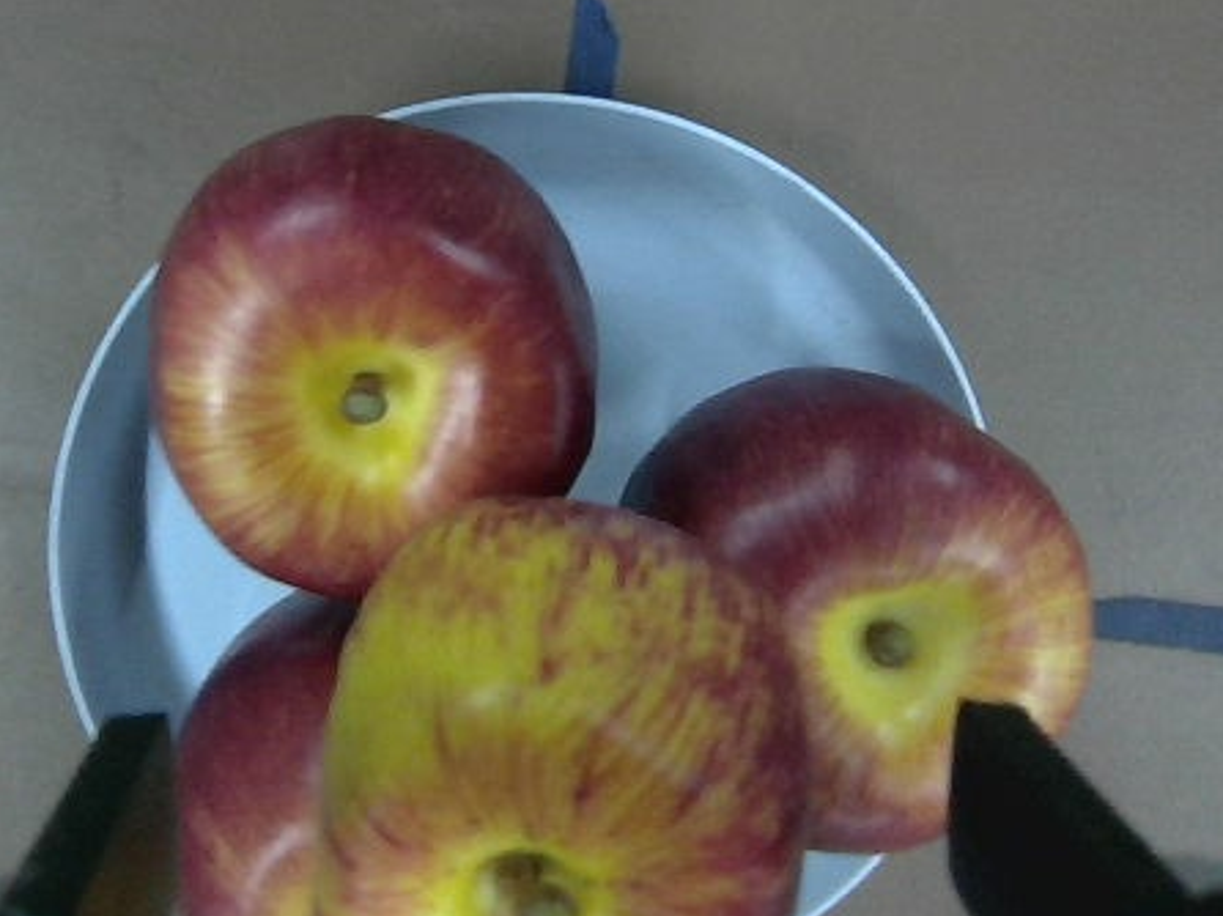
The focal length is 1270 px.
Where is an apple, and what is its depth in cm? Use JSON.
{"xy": [374, 319], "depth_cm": 18.5}
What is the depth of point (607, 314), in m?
0.25
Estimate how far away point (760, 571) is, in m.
0.20
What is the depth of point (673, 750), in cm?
13.6
